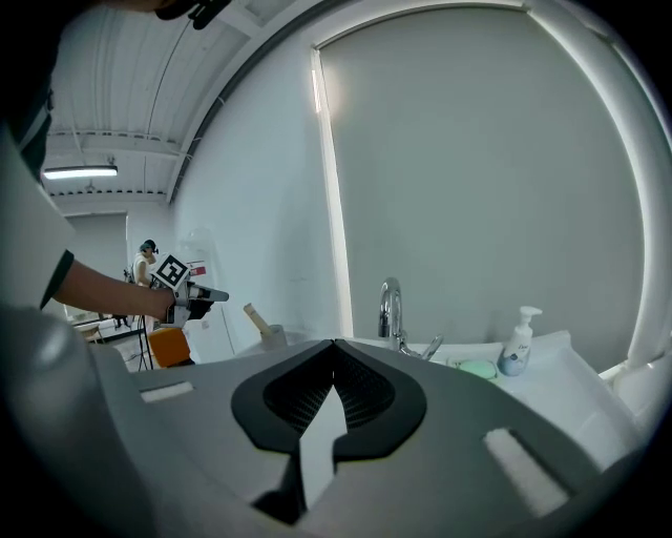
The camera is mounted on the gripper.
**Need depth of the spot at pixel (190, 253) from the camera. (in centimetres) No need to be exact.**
It's roughly 89 centimetres from the lens.

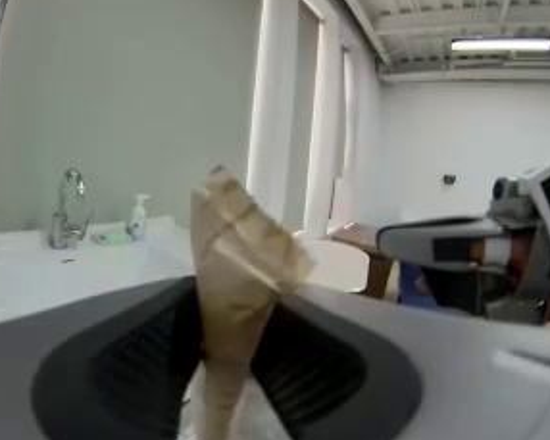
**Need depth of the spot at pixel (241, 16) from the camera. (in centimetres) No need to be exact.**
It's roughly 153 centimetres from the lens.

